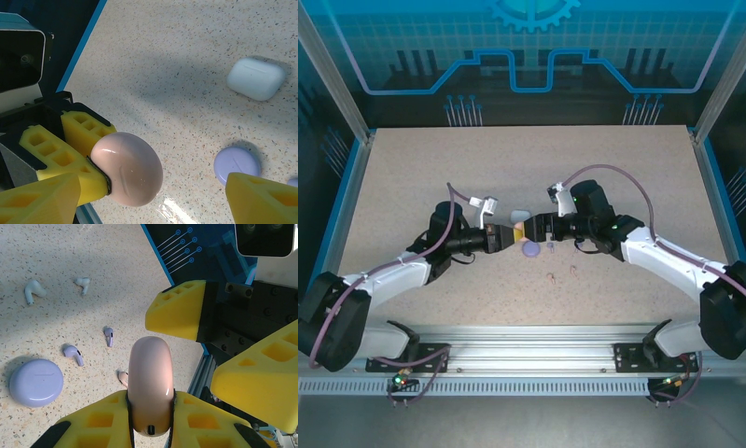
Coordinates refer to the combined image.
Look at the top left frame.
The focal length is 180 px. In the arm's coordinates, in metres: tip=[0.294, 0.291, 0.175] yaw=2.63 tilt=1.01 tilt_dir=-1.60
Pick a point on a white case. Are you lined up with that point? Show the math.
White case: pixel (256, 79)
Going straight down, the gripper lands at: (162, 182)
Offset right in the picture ≈ 0.050 m
Offset up in the picture ≈ 0.114 m
Picture right, in the arm's axes = (cos(yaw), sin(yaw)) = (cos(2.63), sin(2.63)) = (-0.872, 0.490)
Picture up, in the arm's axes = (-sin(yaw), cos(yaw)) = (-0.490, -0.872)
Move = offset right × picture right + offset up × picture up = 0.050 × (-0.872, 0.490) + 0.114 × (-0.490, -0.872) = (-0.099, -0.075) m
Goal = tip + move = (0.294, 0.291) + (-0.099, -0.075) = (0.195, 0.216) m
Distance to move = √((-0.099)² + (-0.075)²) = 0.124 m
Lined up (within 0.02 m)? 0.124 ≥ 0.02, so no
